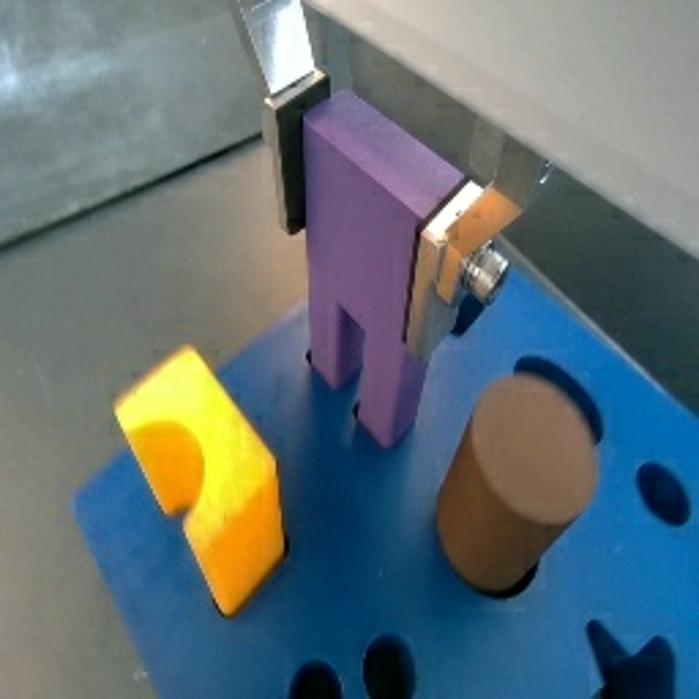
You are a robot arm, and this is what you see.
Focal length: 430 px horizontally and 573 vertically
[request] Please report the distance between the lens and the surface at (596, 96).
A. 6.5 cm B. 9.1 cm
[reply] A. 6.5 cm
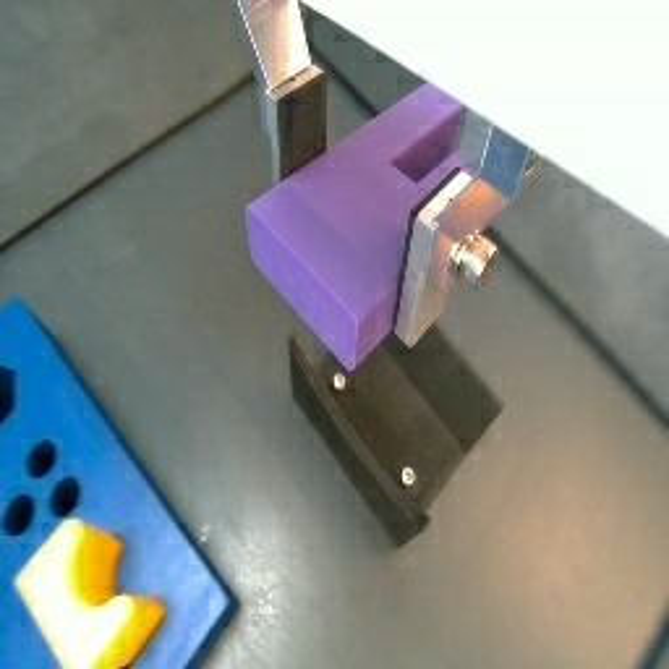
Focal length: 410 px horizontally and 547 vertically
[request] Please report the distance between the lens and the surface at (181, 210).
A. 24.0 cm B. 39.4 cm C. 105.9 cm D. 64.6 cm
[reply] B. 39.4 cm
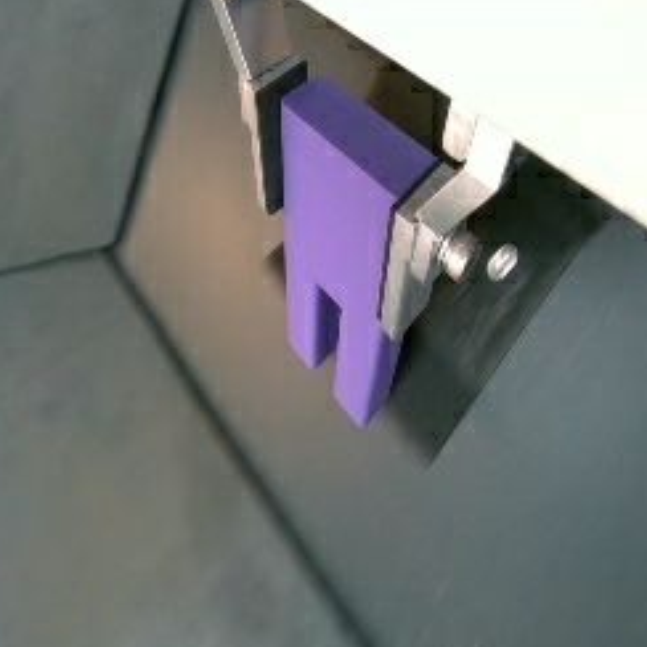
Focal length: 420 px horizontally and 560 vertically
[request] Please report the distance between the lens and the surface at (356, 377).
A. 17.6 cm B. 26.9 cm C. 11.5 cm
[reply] A. 17.6 cm
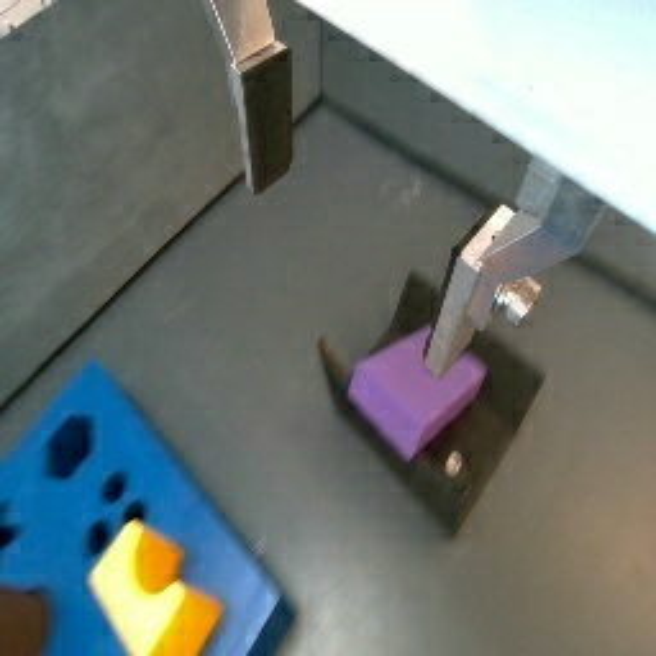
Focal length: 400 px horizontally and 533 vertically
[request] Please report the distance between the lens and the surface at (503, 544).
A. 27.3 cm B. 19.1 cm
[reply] A. 27.3 cm
